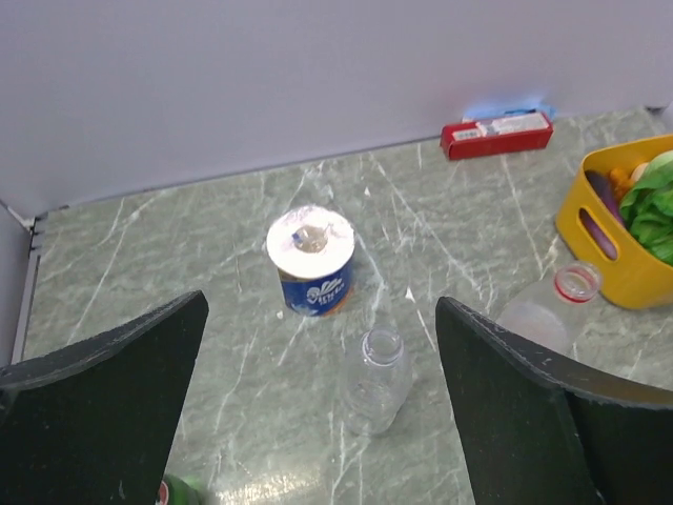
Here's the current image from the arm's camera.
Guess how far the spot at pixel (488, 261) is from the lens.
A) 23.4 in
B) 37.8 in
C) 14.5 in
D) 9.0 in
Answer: A
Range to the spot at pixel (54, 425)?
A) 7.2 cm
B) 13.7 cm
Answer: A
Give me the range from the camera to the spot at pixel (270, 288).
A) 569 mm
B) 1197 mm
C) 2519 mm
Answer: A
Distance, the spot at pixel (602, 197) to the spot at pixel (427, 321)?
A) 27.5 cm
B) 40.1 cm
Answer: A
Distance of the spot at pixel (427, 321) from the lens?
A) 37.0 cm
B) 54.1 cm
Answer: B
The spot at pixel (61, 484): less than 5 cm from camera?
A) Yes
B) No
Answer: B
